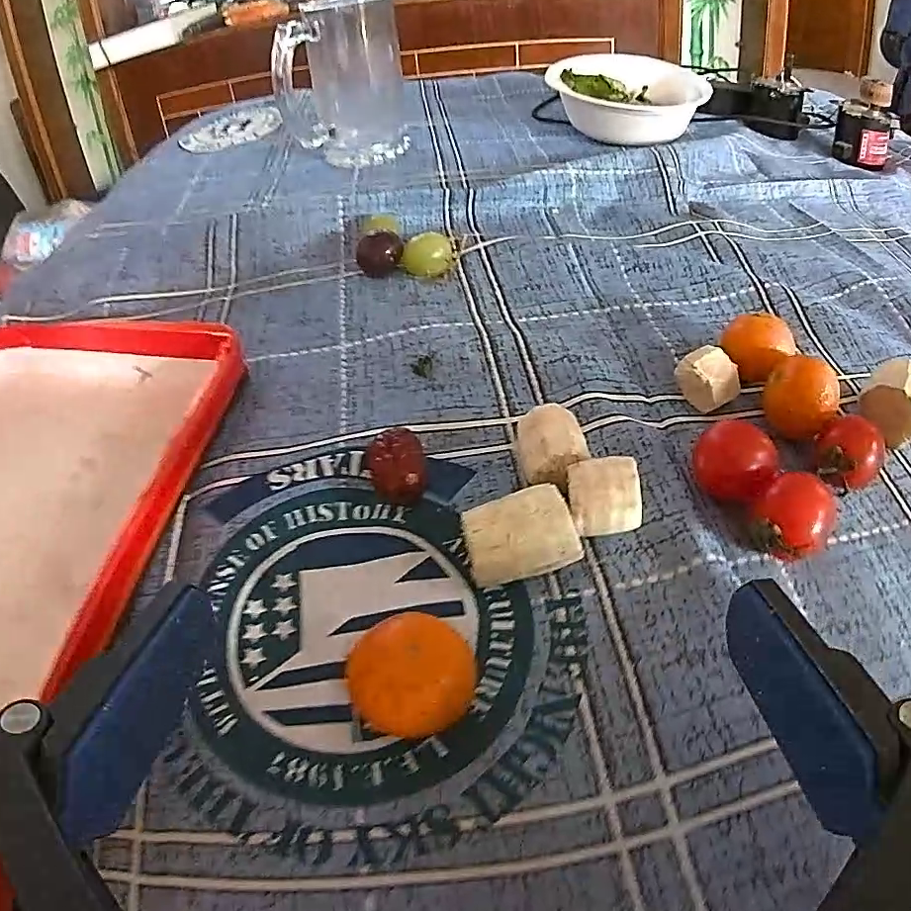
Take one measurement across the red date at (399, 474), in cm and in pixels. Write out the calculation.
Real size: about 2.8 cm
Opposite edges: (390, 430), (405, 503)
Size in pixels = sqrt((405 - 390)^2 + (503 - 430)^2) = 75 px
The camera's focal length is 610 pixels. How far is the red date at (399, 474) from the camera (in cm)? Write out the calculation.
Distance = focal length * real size / size in pixels = 610 * 2.8 / 75 = 22.8 cm
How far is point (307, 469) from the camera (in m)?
0.238
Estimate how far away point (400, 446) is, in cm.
22.7
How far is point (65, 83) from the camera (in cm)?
115.6
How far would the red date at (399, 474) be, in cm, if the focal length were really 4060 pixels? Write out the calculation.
Distance = focal length * real size / size in pixels = 4060 * 2.8 / 75 = 151.6 cm
